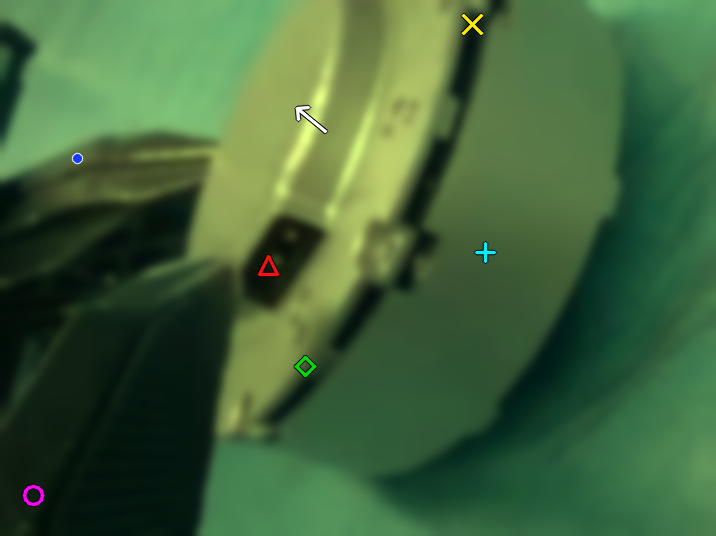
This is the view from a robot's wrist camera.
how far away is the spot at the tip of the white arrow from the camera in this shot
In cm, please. 12.7 cm.
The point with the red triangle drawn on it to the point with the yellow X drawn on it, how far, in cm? 4.4 cm.
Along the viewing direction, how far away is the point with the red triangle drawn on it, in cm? 12.5 cm.
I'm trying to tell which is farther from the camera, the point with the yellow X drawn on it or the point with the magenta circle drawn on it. The point with the yellow X drawn on it.
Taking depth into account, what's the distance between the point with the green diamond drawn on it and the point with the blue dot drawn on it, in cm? 9.8 cm.
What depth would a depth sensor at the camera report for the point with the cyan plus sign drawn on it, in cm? 11.4 cm.
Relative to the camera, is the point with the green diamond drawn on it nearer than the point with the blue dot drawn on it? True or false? True.
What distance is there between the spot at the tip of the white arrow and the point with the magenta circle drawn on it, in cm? 7.6 cm.
